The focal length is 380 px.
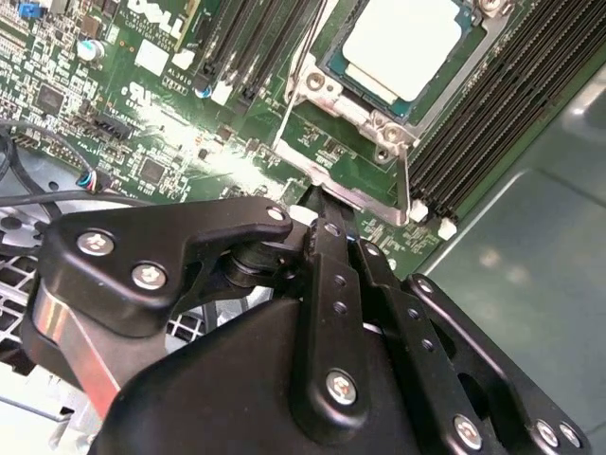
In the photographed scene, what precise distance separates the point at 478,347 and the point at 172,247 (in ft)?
0.282

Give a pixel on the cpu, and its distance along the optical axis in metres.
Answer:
(408,43), 0.171 metres

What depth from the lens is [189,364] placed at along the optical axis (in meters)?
0.064

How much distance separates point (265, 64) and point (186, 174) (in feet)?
0.239

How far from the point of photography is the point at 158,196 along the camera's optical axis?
0.213 metres

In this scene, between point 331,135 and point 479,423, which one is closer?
point 479,423

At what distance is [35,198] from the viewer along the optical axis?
192 millimetres

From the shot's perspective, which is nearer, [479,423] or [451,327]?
[479,423]

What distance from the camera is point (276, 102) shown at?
190mm

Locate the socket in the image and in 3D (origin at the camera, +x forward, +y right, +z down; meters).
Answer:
(333,86), at (0.182, 0.016, -0.067)

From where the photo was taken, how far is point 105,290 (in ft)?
0.217

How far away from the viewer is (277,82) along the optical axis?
0.186m

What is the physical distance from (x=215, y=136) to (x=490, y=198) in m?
0.155

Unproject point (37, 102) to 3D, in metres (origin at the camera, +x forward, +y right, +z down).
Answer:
(0.188, -0.134, -0.062)

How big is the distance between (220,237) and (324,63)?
0.387 ft

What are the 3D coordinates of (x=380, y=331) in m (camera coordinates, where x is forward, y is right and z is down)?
(0.096, 0.020, 0.027)

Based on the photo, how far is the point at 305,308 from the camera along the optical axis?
8.5 centimetres

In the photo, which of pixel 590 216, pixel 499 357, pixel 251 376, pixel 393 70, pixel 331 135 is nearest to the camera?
pixel 251 376

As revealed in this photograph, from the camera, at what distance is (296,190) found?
0.212m
